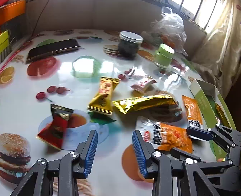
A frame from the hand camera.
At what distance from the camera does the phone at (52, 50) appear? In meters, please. 0.248
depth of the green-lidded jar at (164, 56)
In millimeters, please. 293
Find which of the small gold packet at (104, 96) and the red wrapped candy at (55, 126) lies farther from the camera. small gold packet
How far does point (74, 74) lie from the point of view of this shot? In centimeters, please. 21.6
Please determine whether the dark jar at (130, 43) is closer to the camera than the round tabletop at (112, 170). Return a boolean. False
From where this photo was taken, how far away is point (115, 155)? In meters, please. 0.139
